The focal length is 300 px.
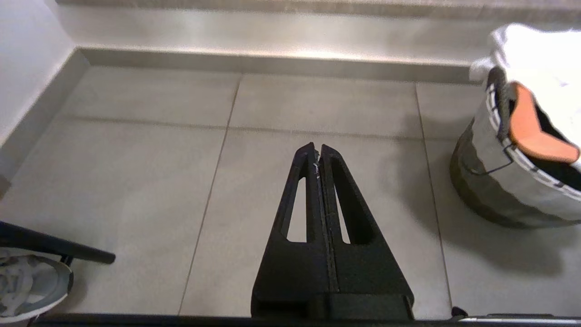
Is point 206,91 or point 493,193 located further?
point 206,91

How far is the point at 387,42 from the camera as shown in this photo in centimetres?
90.1

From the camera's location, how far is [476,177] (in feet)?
2.11

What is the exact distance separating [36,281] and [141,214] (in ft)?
0.89

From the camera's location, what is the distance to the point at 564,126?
49.9 cm

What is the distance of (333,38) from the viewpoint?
0.91 meters

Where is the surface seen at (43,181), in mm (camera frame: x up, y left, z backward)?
(-54, 700, -832)

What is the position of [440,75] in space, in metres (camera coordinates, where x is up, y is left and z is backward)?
(0.285, -0.481, -0.964)

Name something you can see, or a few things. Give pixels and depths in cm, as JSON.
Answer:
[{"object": "basket", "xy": [499, 190], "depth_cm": 59.1}, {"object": "grey-white shoe", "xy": [27, 281], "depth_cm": 51.9}]

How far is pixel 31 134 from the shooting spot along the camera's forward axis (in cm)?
89.0

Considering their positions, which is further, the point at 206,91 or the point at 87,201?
the point at 206,91

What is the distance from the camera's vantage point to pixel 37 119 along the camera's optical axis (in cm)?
90.3

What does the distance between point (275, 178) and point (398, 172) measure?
341 mm

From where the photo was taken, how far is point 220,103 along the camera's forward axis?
38.27 inches

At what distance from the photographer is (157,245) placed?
2.420 ft

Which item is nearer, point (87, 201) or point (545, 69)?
point (545, 69)

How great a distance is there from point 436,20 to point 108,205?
1.03m

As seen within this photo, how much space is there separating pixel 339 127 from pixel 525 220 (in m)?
0.51
